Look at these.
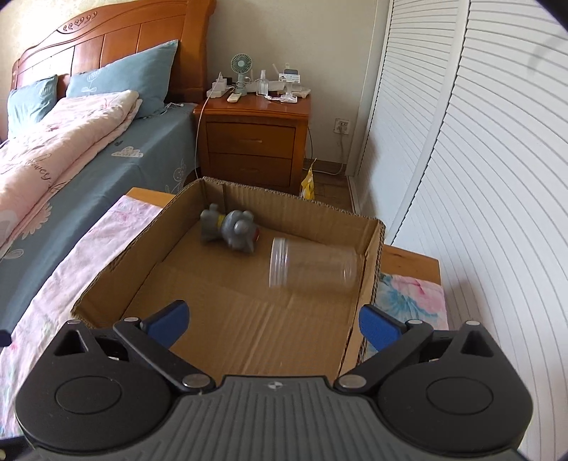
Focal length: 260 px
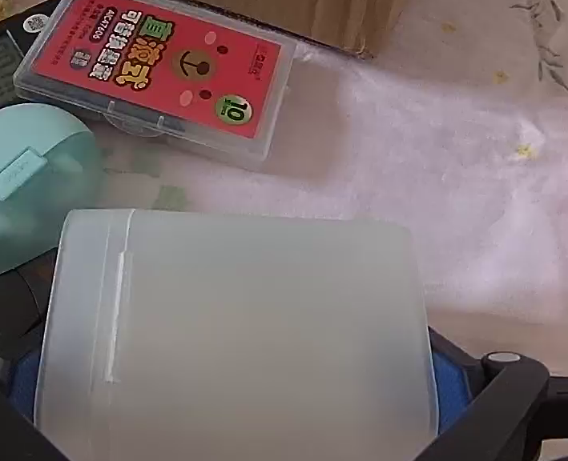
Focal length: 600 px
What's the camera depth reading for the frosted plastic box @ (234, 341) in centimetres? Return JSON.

{"result_cm": 11.3}

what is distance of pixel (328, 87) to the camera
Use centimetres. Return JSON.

{"result_cm": 21.4}

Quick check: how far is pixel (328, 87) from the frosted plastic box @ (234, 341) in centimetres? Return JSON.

{"result_cm": 12.8}

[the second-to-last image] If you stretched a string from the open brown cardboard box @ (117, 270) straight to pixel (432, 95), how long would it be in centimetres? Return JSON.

{"result_cm": 78.2}

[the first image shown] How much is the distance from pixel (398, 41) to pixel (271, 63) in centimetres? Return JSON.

{"result_cm": 63.2}

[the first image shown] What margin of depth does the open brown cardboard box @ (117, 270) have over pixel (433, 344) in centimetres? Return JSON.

{"result_cm": 16.5}

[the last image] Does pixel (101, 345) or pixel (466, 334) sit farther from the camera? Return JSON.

{"result": "pixel (466, 334)"}

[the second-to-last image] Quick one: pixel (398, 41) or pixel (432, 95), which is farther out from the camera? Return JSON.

{"result": "pixel (398, 41)"}

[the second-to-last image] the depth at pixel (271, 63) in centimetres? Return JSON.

{"result_cm": 110.1}

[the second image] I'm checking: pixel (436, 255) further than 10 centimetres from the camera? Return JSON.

{"result": true}

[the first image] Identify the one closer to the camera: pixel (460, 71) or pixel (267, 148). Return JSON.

{"result": "pixel (460, 71)"}

